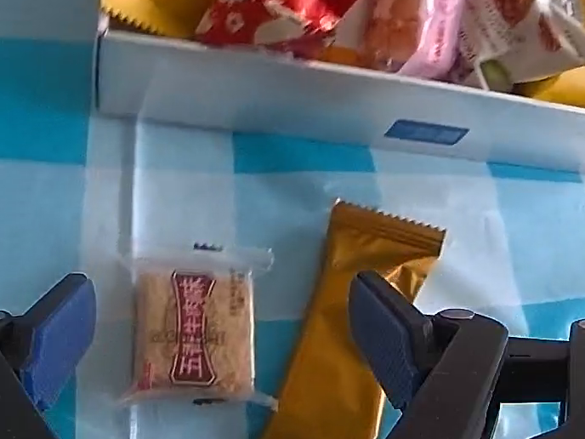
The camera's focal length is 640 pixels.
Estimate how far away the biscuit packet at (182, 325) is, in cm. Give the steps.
Real size ≈ 3.6 cm
Edge pixels: (134, 324), (253, 327)
Apparent size = √((253 - 134)² + (327 - 324)²) = 119 px
Depth = focal length · real size / apparent size = 640 · 3.6 / 119 = 19.4 cm
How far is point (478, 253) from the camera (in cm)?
23.1
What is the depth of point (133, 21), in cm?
20.3
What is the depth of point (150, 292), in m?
0.189
